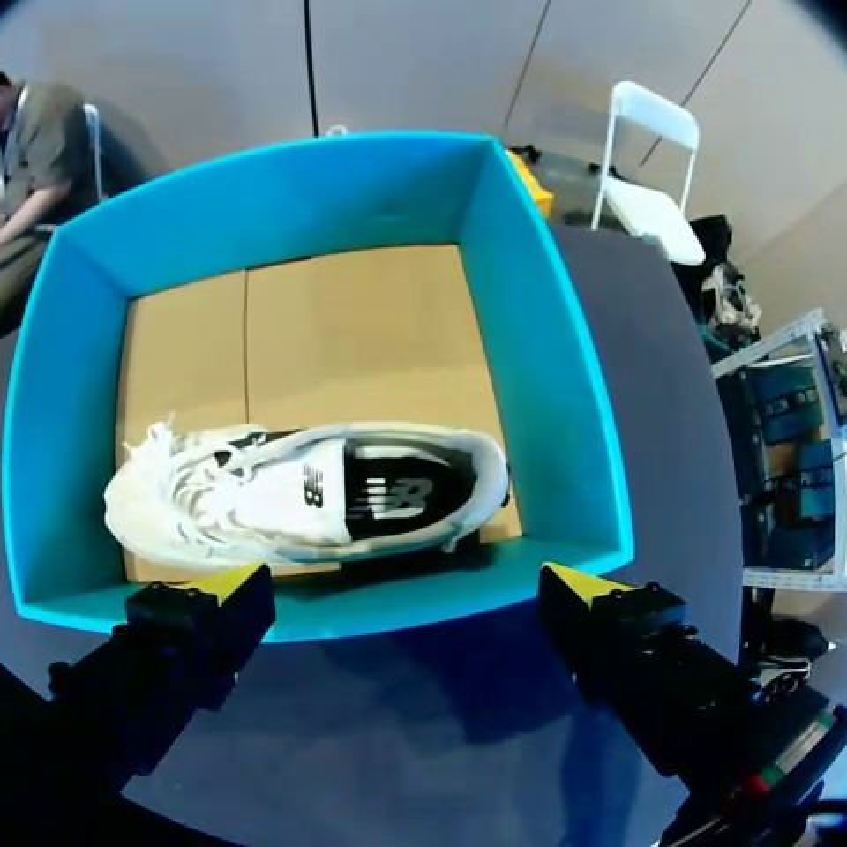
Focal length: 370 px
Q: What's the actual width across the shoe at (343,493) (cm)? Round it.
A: 7 centimetres.
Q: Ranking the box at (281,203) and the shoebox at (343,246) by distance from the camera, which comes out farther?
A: The shoebox.
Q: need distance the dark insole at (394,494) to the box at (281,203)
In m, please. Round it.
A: 0.24 metres.
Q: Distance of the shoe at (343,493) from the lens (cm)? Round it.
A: 18 centimetres.
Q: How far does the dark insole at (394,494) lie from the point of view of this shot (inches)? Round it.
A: 10 inches.
